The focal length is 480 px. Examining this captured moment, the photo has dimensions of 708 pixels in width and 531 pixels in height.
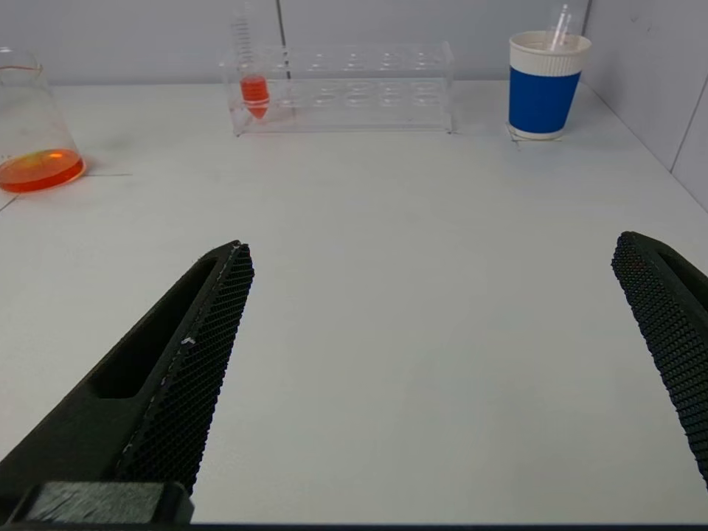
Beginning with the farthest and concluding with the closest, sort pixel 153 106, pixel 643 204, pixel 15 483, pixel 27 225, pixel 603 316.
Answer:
pixel 153 106 → pixel 27 225 → pixel 643 204 → pixel 603 316 → pixel 15 483

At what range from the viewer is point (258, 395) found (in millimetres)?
261

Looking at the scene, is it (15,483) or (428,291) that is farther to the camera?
(428,291)

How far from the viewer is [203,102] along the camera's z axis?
24.50 inches

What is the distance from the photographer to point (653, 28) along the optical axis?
448mm

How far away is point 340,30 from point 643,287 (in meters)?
0.623

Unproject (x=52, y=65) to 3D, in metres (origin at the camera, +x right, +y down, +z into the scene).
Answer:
(-0.408, -0.273, 0.692)

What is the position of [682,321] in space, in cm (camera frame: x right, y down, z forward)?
(6.4, 1.1, 8.8)

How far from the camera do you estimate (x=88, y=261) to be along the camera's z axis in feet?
1.210

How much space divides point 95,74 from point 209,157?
330mm

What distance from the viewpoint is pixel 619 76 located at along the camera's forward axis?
0.522m

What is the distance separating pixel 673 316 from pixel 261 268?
289mm

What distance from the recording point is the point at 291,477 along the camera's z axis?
0.732ft

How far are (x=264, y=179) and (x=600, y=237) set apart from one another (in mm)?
294

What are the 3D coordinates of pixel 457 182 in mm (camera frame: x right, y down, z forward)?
(94, -75, 429)

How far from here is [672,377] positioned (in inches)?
3.60

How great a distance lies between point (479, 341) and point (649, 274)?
183 millimetres

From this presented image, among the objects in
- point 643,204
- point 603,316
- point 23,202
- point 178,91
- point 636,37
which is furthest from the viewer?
point 178,91

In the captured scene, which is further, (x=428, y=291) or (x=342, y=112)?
(x=342, y=112)

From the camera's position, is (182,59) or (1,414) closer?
(1,414)

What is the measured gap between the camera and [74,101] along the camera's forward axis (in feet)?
2.131

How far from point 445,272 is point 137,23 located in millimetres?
568

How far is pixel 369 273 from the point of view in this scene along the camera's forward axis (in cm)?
33.5
